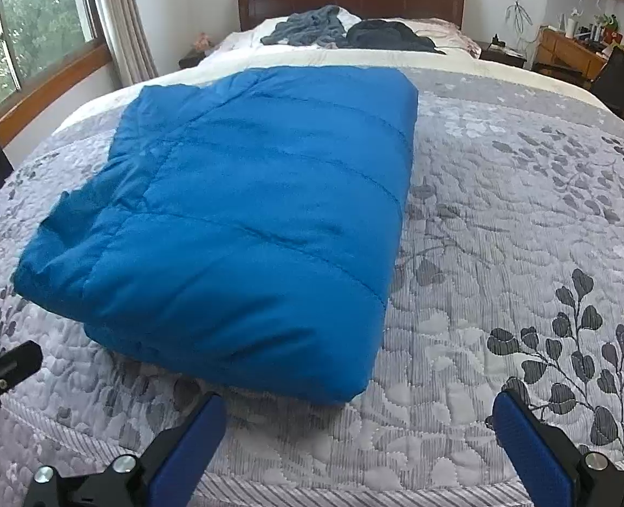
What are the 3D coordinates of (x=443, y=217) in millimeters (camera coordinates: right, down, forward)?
(116, -34, 277)

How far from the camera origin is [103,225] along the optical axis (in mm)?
159

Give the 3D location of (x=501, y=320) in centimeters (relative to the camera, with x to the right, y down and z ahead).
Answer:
(13.6, 4.6, 20.6)

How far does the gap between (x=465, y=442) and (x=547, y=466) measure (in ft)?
0.402

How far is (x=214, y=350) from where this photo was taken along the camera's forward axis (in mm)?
144

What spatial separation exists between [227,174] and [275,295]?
0.080 meters

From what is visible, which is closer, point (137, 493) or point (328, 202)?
point (137, 493)

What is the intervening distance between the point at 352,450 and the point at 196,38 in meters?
3.405

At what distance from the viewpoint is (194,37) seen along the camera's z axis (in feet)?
8.318

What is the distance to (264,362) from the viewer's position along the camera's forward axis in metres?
0.141

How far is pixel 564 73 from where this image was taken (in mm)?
1433

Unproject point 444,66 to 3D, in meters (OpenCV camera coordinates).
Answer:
(0.251, -0.395, 0.563)

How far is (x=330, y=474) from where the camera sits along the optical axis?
0.159 meters

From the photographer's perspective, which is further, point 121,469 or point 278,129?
point 278,129

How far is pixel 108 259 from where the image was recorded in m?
0.145

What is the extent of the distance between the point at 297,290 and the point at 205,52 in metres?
3.069

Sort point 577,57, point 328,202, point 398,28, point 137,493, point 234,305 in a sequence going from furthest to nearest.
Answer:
point 577,57
point 398,28
point 328,202
point 234,305
point 137,493

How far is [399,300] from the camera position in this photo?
22.8cm

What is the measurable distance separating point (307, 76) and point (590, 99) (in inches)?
28.22

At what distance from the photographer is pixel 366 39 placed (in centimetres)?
75.0

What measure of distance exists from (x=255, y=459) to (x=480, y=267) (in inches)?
8.45

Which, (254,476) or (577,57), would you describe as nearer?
(254,476)

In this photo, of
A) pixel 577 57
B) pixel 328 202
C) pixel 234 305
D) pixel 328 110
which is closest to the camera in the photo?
pixel 234 305
